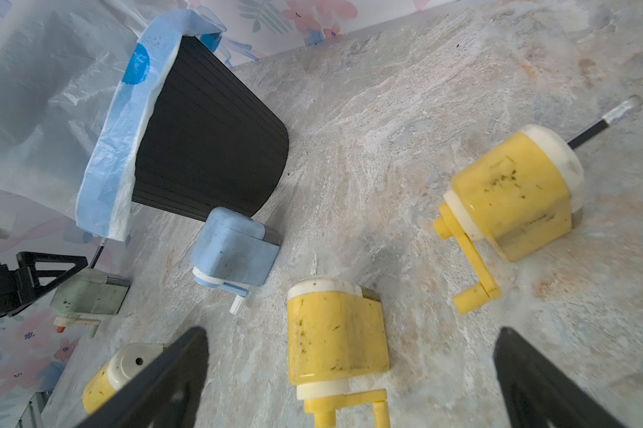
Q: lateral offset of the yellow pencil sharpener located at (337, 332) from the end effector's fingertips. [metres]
left by 0.014 metres
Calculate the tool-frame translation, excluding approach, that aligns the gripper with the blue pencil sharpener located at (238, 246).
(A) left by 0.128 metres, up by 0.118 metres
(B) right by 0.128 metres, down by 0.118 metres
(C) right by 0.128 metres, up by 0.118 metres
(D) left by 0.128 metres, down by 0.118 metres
(D) left by 0.128 metres, down by 0.118 metres
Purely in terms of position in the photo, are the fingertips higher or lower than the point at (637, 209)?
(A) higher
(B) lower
(B) lower
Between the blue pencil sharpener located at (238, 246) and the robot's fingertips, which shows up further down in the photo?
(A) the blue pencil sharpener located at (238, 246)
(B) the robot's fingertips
(B) the robot's fingertips
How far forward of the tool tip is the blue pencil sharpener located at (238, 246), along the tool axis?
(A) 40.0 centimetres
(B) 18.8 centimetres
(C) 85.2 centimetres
(B) 18.8 centimetres
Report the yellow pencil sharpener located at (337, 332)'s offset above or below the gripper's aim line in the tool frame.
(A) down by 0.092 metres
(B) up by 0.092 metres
(A) down by 0.092 metres
